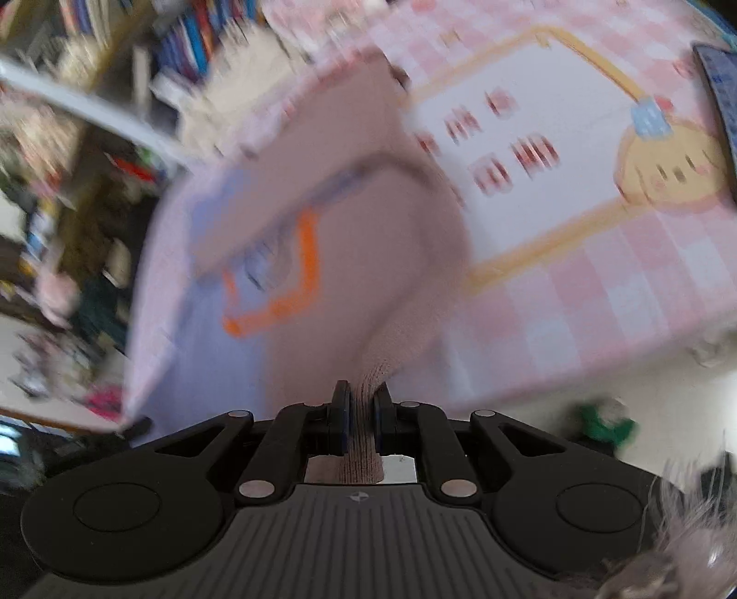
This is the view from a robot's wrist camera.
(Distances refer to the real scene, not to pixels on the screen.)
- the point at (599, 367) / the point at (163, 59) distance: 831 mm
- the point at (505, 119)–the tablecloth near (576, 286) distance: 143 mm
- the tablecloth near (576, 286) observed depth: 164 mm
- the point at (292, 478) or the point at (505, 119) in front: the point at (292, 478)
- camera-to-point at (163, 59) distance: 488 mm
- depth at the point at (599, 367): 147 mm
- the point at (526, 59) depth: 215 mm
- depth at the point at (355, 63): 365 mm
